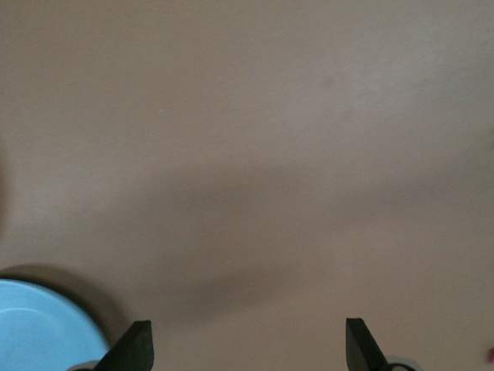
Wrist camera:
### From the wrist camera, does the round blue plate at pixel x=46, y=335 show up left or right of the gripper?
Left.

### how far forward along the gripper's pointing direction is the round blue plate relative to the finger tips
(Unit: centimeters) Roughly is fine. Don't use digits.
Fifteen centimetres.

### How far should the fingers shift up or down, in the wrist frame, to be in line with the round blue plate in centimeters? Roughly is fine. Don't use digits.
Down eight centimetres.

